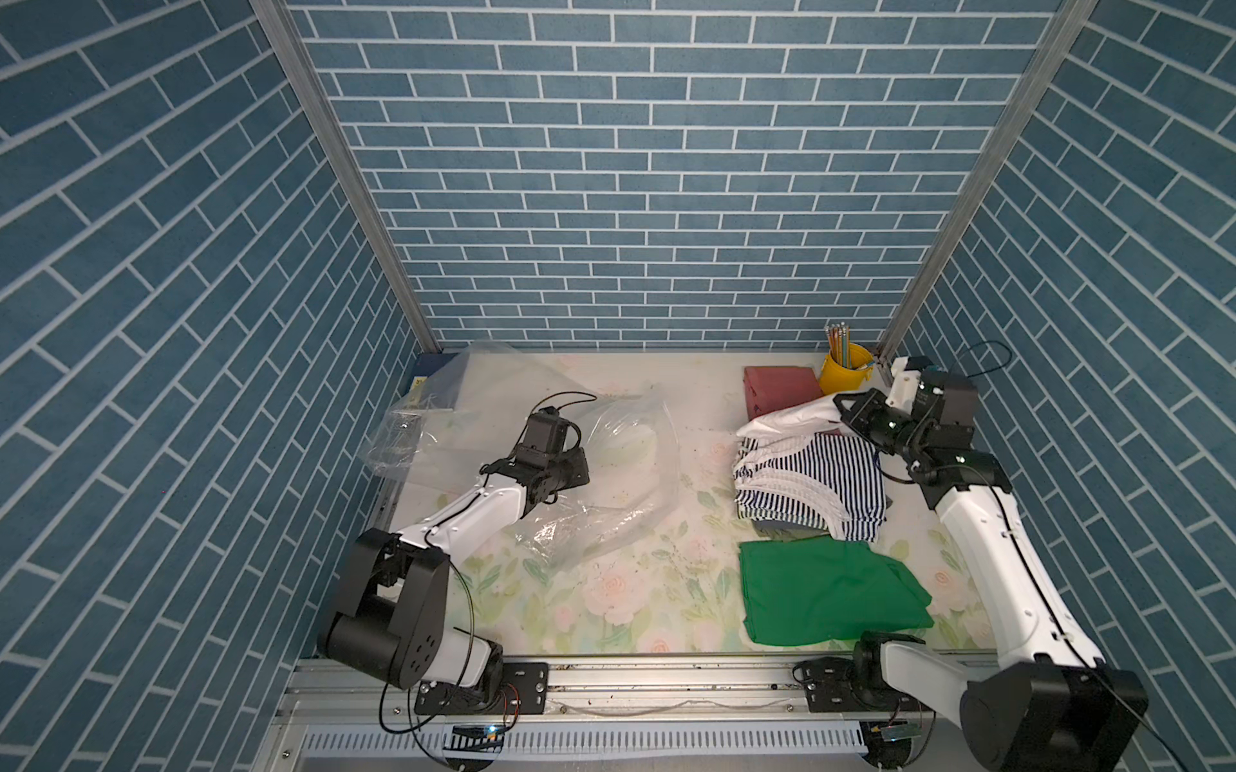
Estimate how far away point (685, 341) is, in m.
1.25
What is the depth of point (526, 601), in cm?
84.0
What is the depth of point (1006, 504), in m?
0.50
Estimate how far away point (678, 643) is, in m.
0.80
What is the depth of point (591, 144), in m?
0.86
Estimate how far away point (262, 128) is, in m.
0.71
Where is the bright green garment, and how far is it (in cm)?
(801, 589), 84.9 cm
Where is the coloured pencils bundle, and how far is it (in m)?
(838, 334), 1.043 m
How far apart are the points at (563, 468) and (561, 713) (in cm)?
37.3
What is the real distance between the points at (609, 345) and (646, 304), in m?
0.17
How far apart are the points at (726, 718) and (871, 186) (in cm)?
98.8
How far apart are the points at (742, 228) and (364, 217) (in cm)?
76.9
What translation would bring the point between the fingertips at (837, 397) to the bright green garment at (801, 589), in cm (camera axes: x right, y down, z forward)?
-4.0, 34.4, 5.8
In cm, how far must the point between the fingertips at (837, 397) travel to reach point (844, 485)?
21.3
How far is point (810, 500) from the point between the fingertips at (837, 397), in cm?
21.9
